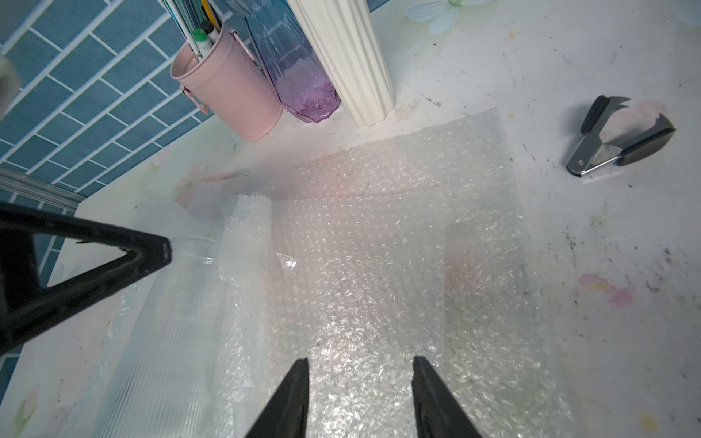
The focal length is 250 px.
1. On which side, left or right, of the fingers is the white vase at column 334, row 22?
left
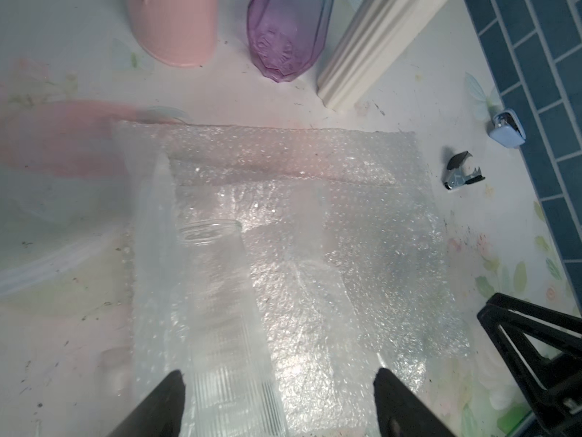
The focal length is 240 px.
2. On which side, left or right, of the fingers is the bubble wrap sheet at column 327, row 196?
right
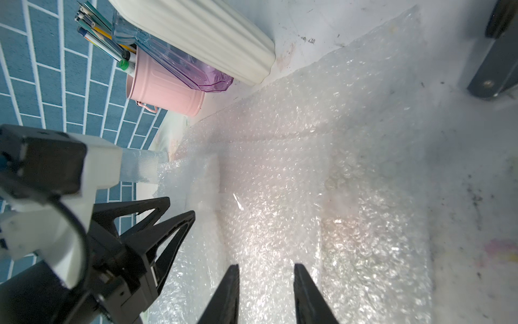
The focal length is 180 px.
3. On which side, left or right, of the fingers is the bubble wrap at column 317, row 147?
right
